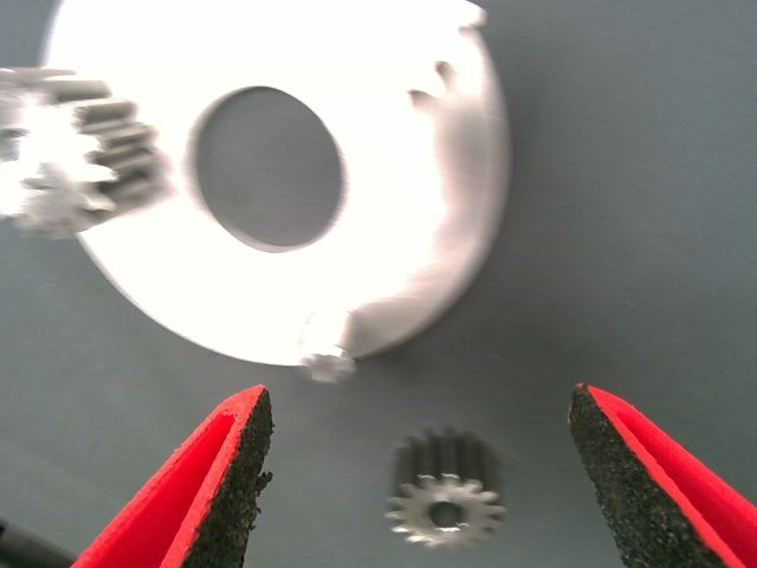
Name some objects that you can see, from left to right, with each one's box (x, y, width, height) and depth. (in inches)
- small metal gear: [0, 67, 156, 171]; 4.3 in
- round silver metal plate: [46, 0, 464, 364]; 4.7 in
- small metal gear: [387, 432, 118, 116]; 6.4 in

